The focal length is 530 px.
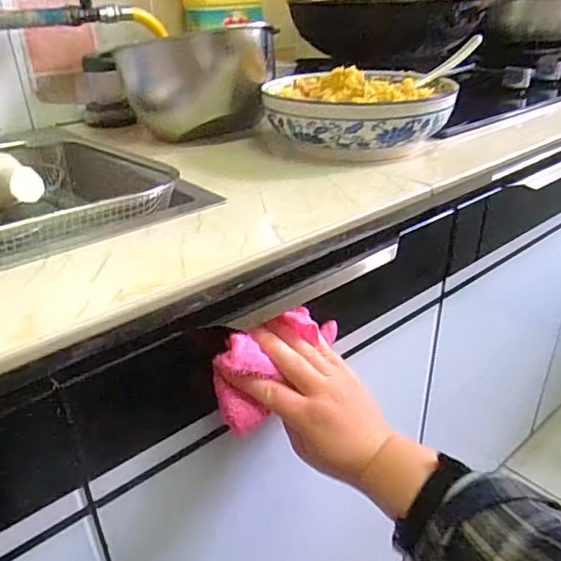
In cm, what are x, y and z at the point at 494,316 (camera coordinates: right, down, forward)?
(48.1, 8.2, 118.2)

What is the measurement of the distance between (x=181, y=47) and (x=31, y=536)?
513 mm

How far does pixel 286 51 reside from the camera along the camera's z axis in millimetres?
1069

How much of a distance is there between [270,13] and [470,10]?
1.386 ft

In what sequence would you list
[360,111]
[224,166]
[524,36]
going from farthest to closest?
[524,36] → [224,166] → [360,111]

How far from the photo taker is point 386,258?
1.655 feet

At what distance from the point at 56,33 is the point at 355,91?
495 millimetres

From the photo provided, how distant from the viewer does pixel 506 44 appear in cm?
109.5

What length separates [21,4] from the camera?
0.738 m

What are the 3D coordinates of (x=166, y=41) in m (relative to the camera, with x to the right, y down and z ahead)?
(-0.134, -0.282, 0.624)

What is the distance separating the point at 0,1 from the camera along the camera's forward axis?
720 mm

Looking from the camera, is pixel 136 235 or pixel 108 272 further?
pixel 136 235

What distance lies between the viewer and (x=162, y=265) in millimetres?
381

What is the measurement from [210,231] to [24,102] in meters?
0.526

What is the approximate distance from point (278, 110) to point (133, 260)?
11.13 inches

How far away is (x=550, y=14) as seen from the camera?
1.012m

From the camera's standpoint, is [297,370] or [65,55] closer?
[297,370]

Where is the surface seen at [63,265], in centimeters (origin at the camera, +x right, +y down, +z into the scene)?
(-15.7, -1.1, 38.2)

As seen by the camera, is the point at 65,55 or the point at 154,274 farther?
the point at 65,55

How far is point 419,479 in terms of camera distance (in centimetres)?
39.2

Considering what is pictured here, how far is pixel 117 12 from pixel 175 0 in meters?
0.149

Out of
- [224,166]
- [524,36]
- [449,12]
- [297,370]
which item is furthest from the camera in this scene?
[524,36]

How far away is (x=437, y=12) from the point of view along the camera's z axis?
766 millimetres
